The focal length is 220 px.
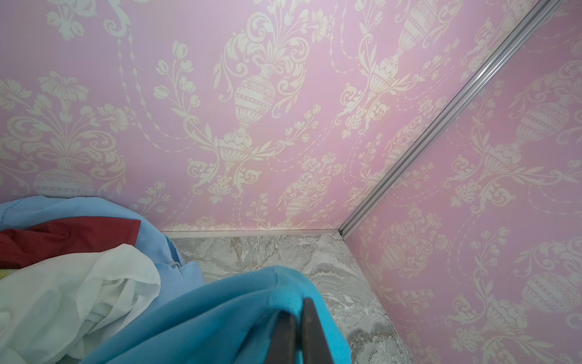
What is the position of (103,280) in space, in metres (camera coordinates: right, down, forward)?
(-0.296, 0.145, 0.371)

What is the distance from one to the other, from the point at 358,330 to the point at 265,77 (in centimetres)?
68.1

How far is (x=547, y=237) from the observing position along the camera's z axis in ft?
1.698

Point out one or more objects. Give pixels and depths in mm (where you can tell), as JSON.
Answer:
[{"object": "sky-blue shirt", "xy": [85, 210], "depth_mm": 444}, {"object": "cloth", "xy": [224, 324]}, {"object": "dark red garment", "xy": [50, 240], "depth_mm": 397}]

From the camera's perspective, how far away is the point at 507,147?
0.593 meters

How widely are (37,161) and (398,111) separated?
0.796 meters

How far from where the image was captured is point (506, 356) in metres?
0.556

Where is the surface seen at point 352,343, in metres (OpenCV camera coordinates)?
(0.172, 0.414, 0.616)

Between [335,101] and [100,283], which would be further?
[335,101]

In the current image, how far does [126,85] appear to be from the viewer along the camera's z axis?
374 mm

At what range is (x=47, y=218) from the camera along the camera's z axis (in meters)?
0.411

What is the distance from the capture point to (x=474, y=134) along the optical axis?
25.93 inches

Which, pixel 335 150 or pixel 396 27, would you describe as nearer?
pixel 396 27

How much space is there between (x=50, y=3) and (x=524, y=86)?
3.192 ft

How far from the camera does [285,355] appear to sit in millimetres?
64

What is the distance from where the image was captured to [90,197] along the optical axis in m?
0.456

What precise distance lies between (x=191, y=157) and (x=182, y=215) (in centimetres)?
17.8

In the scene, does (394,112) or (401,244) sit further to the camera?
(401,244)
